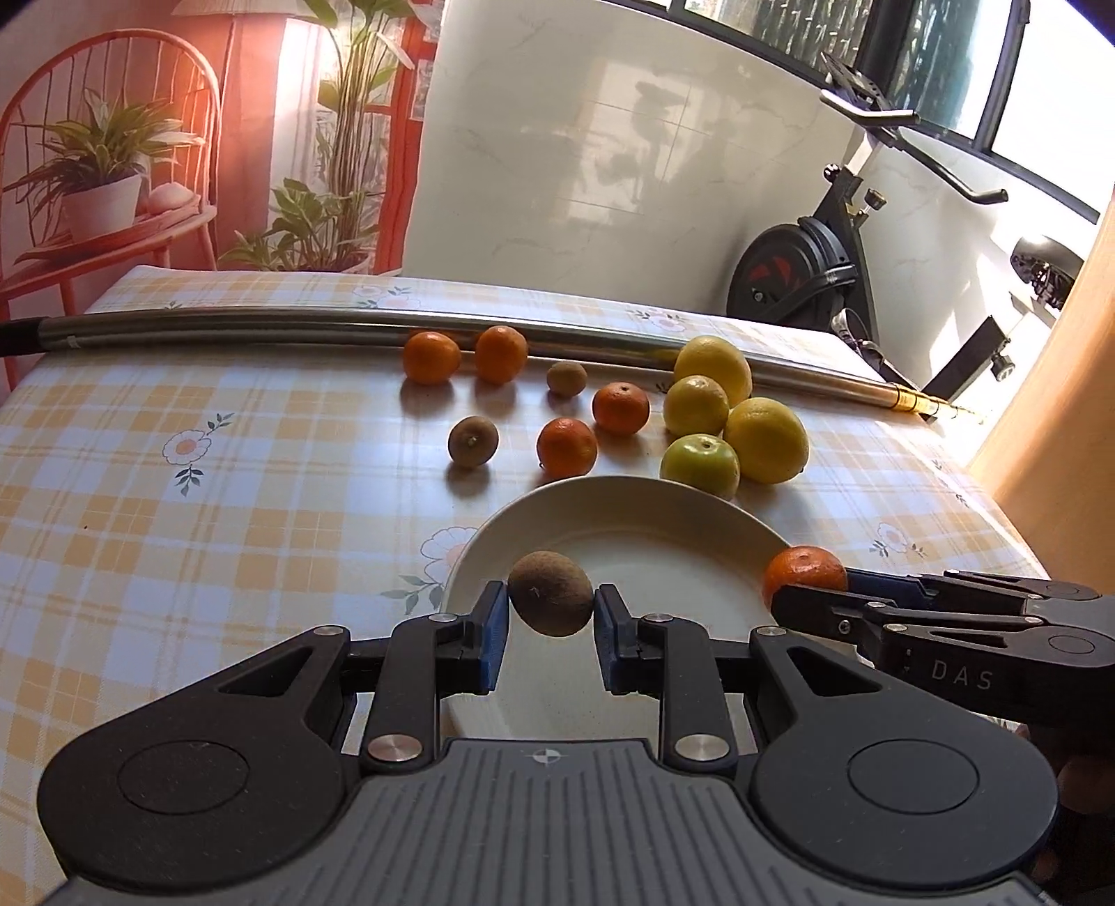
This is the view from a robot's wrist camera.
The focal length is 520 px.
Query: If the lemon at [768, 438] were knocked directly away from the brown kiwi at [474, 438], would it slide toward the left or right edge of the picture?
Result: right
Query: If the wrist camera were aimed at the lemon at [768, 438], which way should it pan to aim at the brown kiwi at [474, 438], right or left?
Result: left
